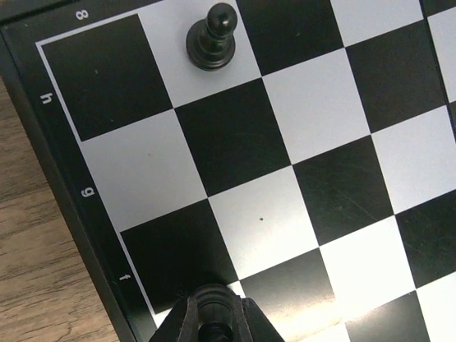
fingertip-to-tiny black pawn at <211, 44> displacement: 1 mm left, 73 mm up, 33 mm forward
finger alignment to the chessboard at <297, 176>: 29 mm right, 32 mm up
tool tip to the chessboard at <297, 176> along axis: 34 mm
